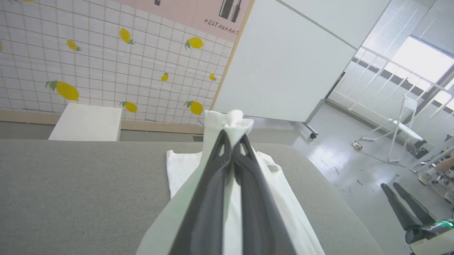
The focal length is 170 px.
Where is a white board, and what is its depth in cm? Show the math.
Pixel: (291, 59)
Endpoints: (269, 117), (307, 20)
Apparent span = √((307 - 269)² + (117 - 20)²) = 104 px
True span ≈ 78.5 cm
Distance from the camera = focal length × true span / apparent span = 170 × 78.5 / 104 = 128.3 cm
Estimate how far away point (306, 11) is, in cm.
105.5
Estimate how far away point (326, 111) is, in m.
2.794
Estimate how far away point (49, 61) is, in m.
0.646
